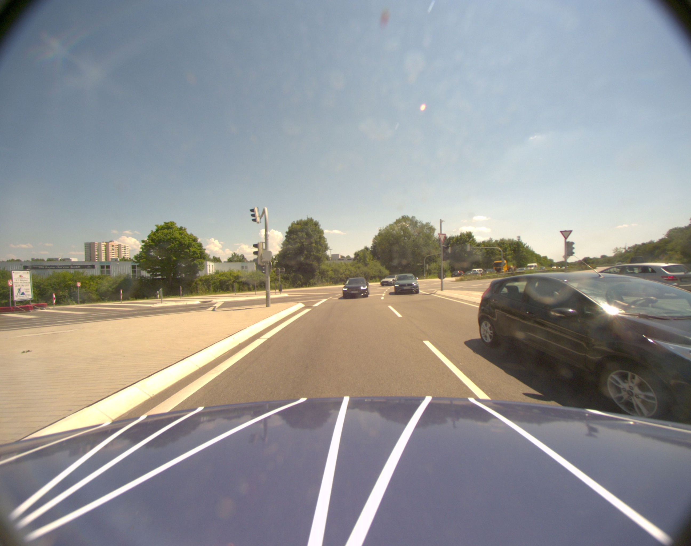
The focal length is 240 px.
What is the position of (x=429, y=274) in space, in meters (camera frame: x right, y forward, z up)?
(21.10, 61.94, 0.41)

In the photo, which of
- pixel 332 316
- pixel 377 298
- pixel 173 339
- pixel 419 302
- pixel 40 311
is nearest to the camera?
pixel 173 339

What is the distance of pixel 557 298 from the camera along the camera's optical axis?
4.77 meters

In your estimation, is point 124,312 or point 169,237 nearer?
point 124,312

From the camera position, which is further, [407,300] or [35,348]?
[407,300]

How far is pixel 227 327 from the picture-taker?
7.91 metres

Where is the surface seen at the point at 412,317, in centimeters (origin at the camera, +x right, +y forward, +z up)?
(238, 875, -150)

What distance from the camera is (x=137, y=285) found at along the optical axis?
115 feet

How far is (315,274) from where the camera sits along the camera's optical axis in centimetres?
4714

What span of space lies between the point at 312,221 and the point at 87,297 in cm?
3530

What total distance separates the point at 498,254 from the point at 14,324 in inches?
3566

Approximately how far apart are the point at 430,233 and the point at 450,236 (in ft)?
67.2

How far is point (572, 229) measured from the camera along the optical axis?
18833mm

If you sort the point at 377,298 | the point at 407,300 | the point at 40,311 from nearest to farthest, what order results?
the point at 407,300 → the point at 377,298 → the point at 40,311

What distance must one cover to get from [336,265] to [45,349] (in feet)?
141

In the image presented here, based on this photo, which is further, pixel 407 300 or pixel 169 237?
pixel 169 237

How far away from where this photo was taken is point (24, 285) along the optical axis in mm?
21591

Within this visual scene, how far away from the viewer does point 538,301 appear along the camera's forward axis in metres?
4.66

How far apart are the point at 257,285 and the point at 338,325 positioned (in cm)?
3729

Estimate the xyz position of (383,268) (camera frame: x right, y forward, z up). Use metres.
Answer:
(8.11, 54.03, 1.63)

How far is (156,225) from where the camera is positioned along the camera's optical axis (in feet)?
121

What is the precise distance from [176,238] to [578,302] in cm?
4259

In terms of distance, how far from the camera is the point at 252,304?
18.4 metres
